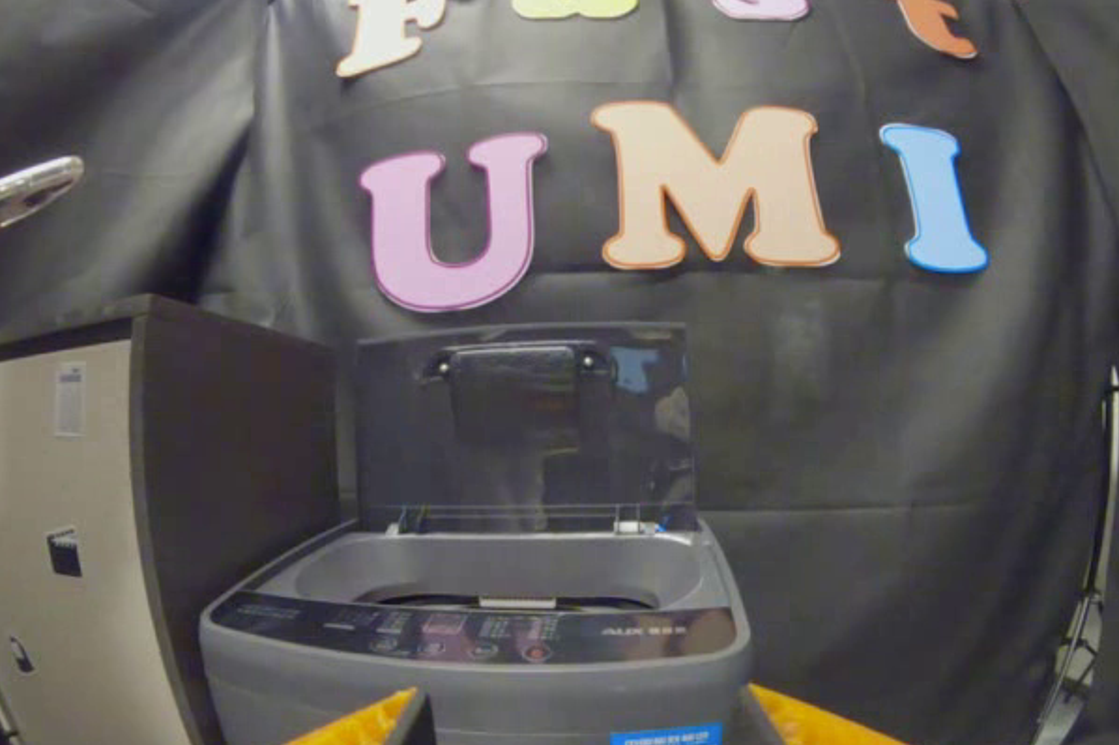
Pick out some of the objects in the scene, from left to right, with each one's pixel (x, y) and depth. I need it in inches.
1. pink letter U: [408, 272], 33.2 in
2. blue letter I: [942, 242], 30.9 in

